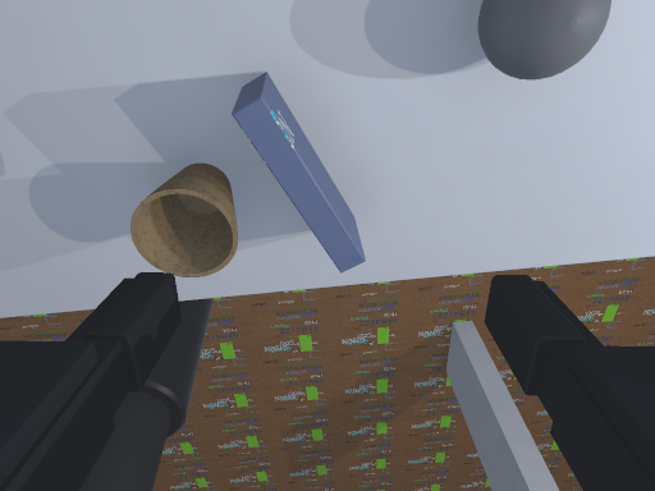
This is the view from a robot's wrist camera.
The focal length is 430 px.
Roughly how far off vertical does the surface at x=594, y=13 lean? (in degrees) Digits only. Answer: 68
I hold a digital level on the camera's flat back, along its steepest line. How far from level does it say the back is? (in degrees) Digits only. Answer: 33
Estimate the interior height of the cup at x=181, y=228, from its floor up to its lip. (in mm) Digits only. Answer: 52
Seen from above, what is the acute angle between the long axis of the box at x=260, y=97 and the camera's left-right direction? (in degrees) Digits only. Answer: 61
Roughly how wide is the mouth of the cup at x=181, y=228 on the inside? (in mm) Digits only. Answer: 49
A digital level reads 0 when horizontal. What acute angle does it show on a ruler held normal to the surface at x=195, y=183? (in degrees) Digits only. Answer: 9
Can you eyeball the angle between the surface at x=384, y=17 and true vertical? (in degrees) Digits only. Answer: 90
